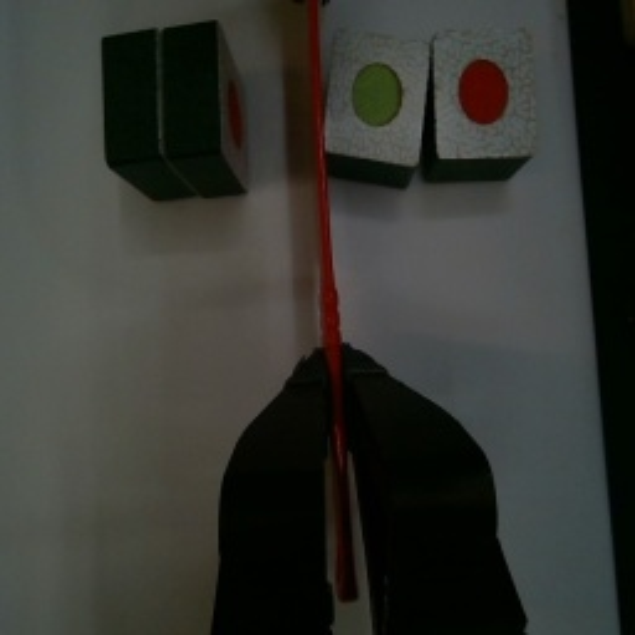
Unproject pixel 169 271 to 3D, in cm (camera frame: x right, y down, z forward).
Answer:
(-5.6, -1.3, 14.4)

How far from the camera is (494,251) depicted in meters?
0.138

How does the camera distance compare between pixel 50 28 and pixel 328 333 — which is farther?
pixel 50 28

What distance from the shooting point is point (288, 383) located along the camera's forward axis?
10.6 cm

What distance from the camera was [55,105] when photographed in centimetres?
14.9

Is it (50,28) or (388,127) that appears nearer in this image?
(388,127)

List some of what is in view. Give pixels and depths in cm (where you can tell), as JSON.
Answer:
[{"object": "white board", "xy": [150, 400], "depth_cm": 14.3}, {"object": "red knife", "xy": [323, 226]}]

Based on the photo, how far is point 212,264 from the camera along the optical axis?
14.3cm

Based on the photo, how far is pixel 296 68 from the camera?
144mm

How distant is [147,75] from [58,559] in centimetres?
13.2

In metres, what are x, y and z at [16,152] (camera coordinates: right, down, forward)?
(-0.118, -0.048, 0.149)

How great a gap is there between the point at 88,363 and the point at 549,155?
0.179m

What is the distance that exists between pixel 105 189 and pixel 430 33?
0.425 feet

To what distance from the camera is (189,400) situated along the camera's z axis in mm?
142

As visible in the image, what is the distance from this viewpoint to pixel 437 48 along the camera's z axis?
12.2cm

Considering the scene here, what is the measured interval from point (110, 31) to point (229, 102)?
0.066 metres

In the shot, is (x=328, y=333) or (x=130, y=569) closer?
(x=328, y=333)

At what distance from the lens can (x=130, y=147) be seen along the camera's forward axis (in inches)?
4.61
